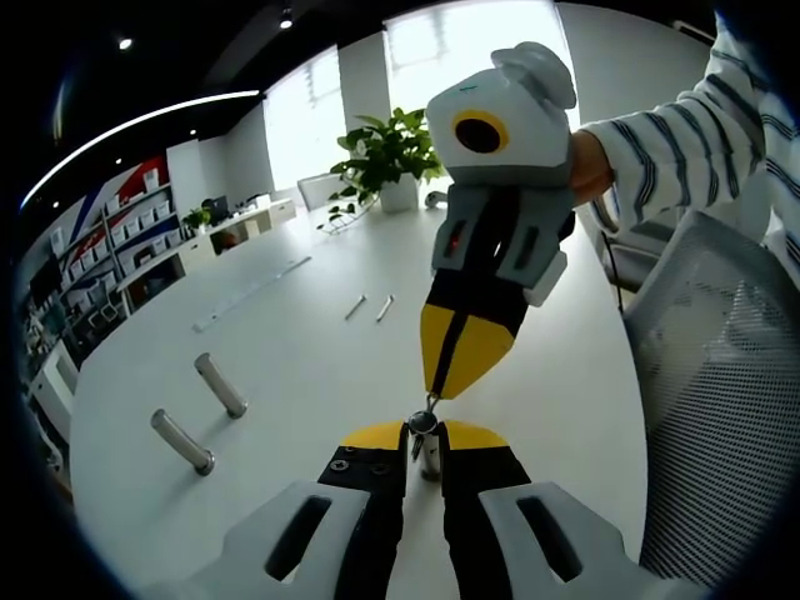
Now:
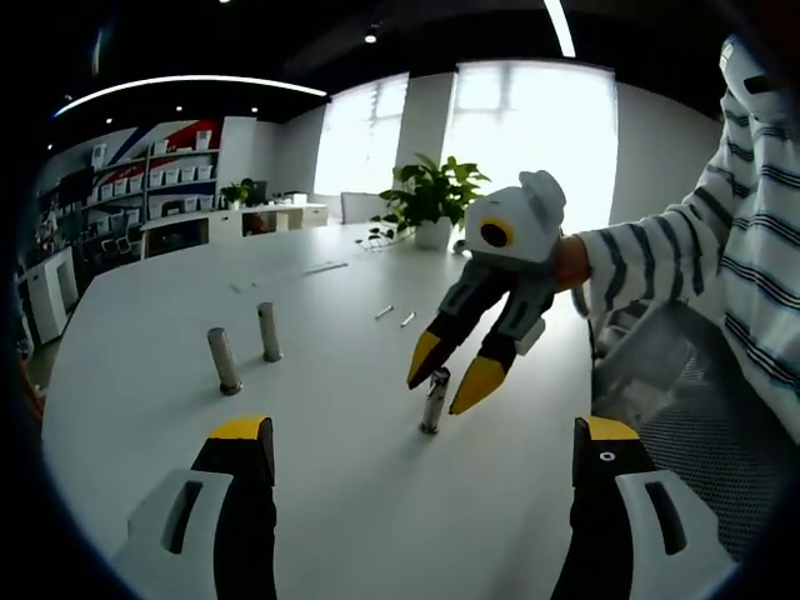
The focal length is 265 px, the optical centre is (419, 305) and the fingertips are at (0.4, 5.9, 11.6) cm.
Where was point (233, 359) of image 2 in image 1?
[190, 436]
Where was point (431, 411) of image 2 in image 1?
[428, 460]
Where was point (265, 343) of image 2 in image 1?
[222, 400]
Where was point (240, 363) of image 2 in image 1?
[205, 430]
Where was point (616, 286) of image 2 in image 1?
[647, 192]
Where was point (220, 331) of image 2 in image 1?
[162, 414]
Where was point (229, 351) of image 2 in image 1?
[181, 431]
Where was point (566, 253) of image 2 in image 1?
[582, 151]
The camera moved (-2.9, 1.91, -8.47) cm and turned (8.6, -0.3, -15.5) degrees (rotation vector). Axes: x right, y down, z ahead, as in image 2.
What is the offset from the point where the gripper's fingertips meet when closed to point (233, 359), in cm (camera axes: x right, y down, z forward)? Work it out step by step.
Match in image 1: (190, 436)
Lens distortion: too large to triangulate
Depth ≈ 20.4 cm
Right of the camera ≈ -17.8 cm
Down from the camera ≈ 5.1 cm
From the fingertips = (right, down, depth) - fingertips = (-17.8, 5.1, 20.4) - (0.4, 5.9, 11.6) = (-18.2, -0.8, 8.8) cm
Is that point where the fingertips would close? no
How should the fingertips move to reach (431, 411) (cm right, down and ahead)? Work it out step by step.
Match in image 1: (428, 460)
Lens distortion: too large to triangulate
Depth ≈ 20.0 cm
Right of the camera ≈ 1.0 cm
Down from the camera ≈ 8.5 cm
From the fingertips = (right, down, depth) - fingertips = (1.0, 8.5, 20.0) - (0.4, 5.9, 11.6) = (0.6, 2.6, 8.4) cm
Is that point where the fingertips would close? no
